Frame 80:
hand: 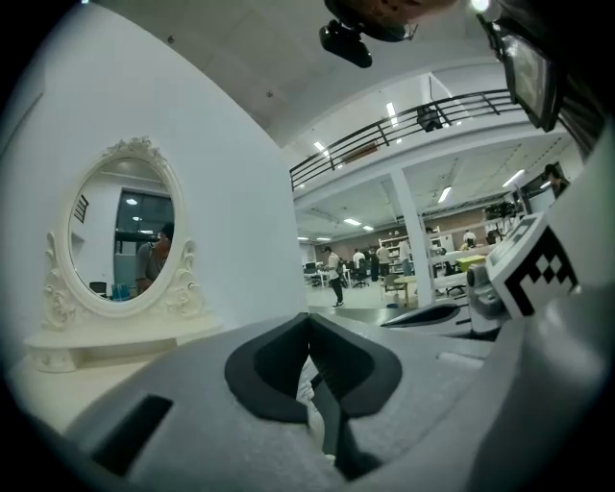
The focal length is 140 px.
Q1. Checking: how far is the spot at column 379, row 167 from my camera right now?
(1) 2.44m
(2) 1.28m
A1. 1

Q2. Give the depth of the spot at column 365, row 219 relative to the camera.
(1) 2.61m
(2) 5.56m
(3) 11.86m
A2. 2

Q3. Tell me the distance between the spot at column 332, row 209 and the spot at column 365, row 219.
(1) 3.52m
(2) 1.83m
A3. 2

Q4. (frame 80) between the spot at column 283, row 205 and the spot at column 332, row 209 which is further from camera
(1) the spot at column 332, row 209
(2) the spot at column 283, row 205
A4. 1

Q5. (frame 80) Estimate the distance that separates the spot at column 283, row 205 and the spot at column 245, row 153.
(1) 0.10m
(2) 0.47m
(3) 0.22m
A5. 2

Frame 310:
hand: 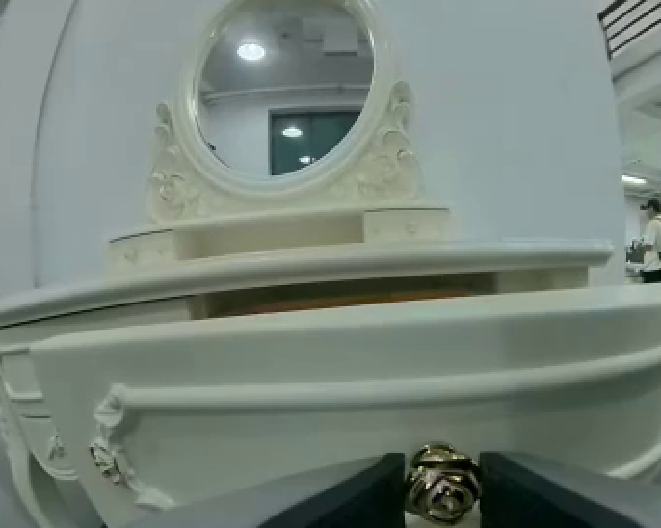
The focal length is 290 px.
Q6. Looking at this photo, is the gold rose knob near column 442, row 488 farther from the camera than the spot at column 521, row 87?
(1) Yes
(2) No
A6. 2

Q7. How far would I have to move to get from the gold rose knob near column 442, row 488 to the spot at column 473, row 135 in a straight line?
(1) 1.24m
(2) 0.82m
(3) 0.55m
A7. 2

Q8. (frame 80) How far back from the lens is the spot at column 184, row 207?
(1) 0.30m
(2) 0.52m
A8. 2

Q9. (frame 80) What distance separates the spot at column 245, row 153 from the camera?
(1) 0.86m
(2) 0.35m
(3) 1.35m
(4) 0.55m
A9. 1

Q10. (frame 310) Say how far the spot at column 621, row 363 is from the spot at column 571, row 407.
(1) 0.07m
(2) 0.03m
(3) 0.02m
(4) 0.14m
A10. 2

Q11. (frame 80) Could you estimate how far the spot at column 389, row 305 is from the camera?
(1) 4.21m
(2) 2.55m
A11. 2

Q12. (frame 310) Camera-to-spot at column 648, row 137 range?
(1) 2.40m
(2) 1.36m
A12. 1

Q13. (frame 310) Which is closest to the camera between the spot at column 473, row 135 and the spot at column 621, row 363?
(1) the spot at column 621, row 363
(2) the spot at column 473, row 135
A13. 1

